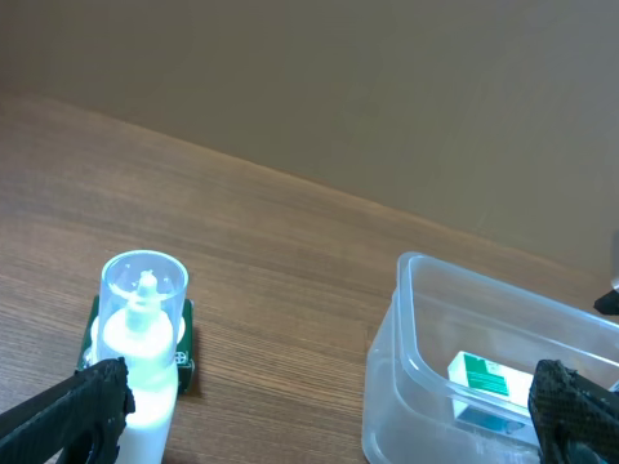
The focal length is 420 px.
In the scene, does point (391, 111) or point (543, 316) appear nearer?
point (543, 316)

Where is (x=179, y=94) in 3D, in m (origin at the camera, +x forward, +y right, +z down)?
(0.576, -0.175, -0.186)

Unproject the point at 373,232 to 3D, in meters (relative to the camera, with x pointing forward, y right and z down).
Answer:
(0.546, 0.084, 0.001)

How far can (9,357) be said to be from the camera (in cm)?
26.1

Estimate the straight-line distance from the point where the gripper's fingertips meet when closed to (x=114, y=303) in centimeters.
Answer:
9.3

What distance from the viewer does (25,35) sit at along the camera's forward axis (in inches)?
21.93

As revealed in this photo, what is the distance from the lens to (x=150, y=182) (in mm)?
488

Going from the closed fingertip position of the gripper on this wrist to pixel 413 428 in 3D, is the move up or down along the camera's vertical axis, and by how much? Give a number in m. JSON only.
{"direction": "down", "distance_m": 0.076}

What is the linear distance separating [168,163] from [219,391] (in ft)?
1.121

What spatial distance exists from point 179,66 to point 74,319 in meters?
0.380

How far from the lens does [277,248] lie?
449 millimetres

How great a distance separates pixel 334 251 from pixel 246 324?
0.537 feet

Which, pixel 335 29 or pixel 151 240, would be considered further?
pixel 335 29

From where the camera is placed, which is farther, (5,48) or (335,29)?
(5,48)

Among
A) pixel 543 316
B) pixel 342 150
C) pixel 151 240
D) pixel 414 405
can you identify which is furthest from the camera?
pixel 342 150

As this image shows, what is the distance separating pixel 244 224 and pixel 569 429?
16.22 inches

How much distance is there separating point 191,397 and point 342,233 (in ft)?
0.956

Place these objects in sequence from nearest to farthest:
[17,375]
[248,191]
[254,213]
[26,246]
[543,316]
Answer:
1. [17,375]
2. [543,316]
3. [26,246]
4. [254,213]
5. [248,191]

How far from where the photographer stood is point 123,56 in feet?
1.830

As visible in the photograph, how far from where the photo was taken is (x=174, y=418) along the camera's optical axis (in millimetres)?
258

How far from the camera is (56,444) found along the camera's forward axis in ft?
0.243

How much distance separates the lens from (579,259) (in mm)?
646

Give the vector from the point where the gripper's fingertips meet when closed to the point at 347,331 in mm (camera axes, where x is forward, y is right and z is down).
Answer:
(273, 30, 54)

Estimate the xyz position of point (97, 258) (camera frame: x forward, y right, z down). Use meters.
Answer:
(0.357, -0.176, 0.022)

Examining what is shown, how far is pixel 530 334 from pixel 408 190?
322mm

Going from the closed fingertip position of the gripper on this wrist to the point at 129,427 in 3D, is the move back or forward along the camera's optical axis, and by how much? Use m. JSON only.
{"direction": "forward", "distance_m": 0.063}

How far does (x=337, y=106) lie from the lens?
22.18 inches
